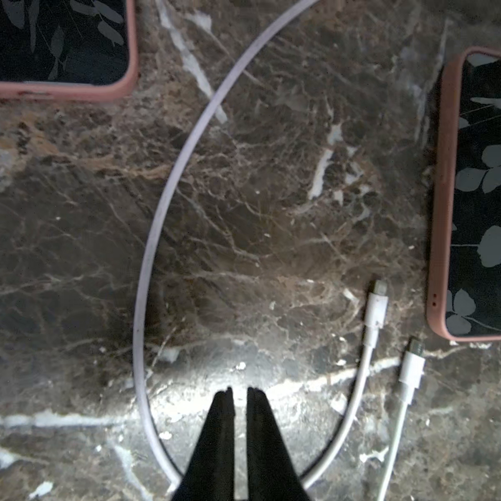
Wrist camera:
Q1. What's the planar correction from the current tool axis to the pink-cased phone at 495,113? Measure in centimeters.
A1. right by 14.2, then up by 7.8

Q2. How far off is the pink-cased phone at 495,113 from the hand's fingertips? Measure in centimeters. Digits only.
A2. 19.4

